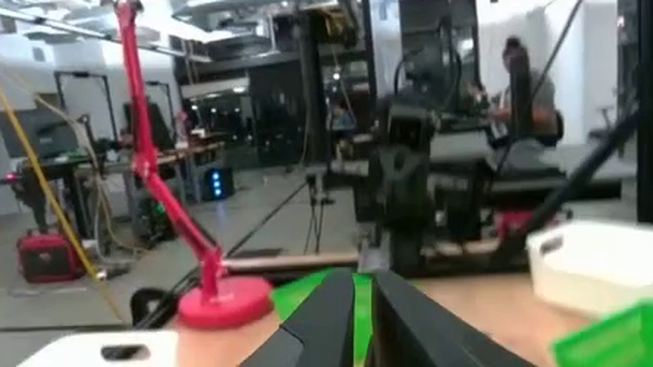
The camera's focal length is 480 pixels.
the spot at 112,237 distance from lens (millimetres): 4162
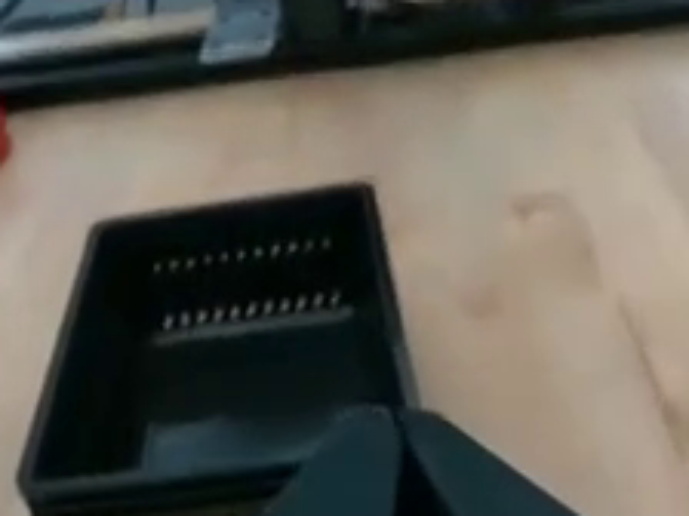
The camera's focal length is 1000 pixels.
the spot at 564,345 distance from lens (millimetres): 399
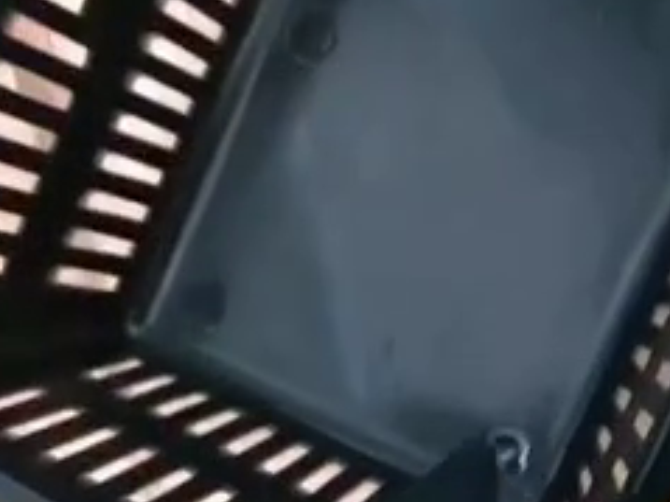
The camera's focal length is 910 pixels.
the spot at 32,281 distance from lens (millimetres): 164
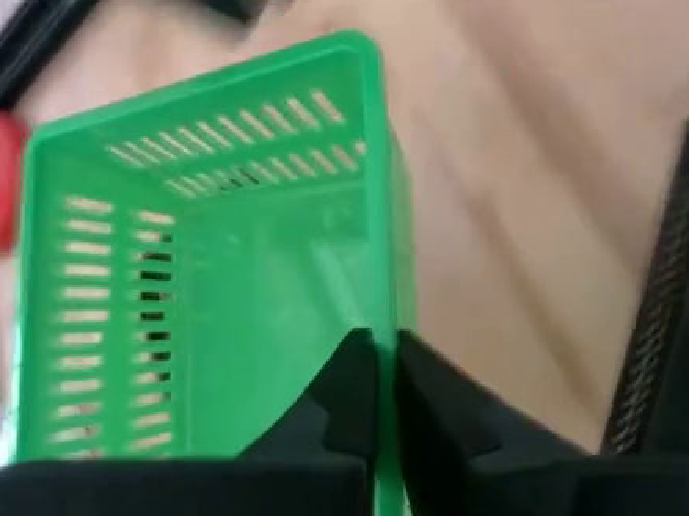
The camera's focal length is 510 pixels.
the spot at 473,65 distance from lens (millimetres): 288
